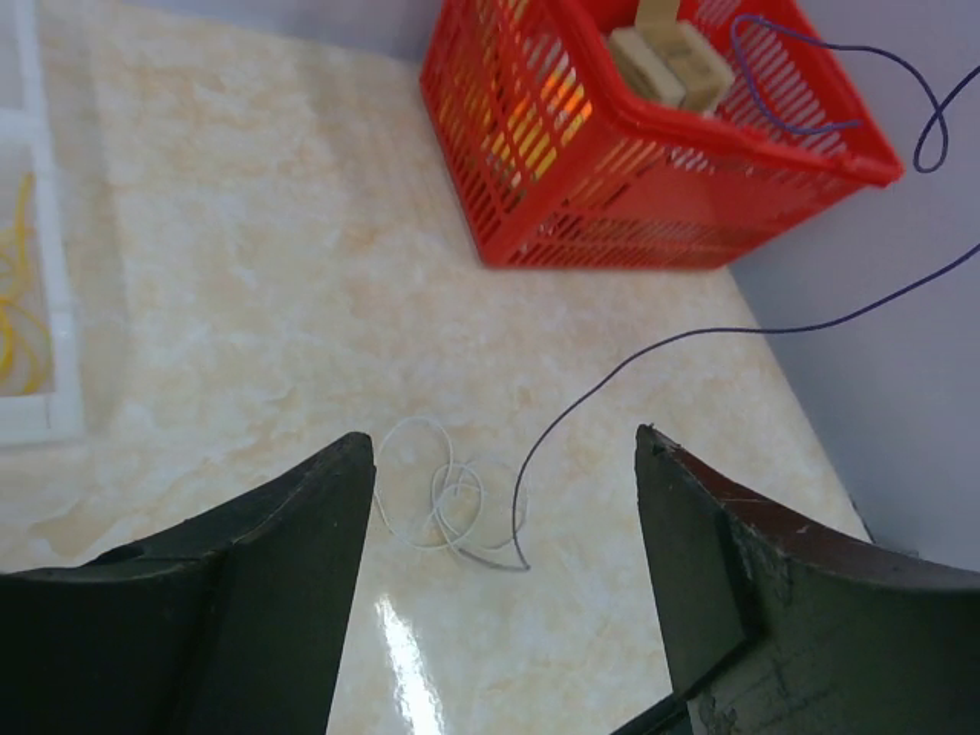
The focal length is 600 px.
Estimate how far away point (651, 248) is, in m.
0.660
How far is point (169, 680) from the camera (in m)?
0.063
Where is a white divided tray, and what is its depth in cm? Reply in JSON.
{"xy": [46, 414], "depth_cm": 32.4}
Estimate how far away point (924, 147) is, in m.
0.689
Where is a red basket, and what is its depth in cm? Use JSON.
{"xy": [579, 175], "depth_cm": 46.6}
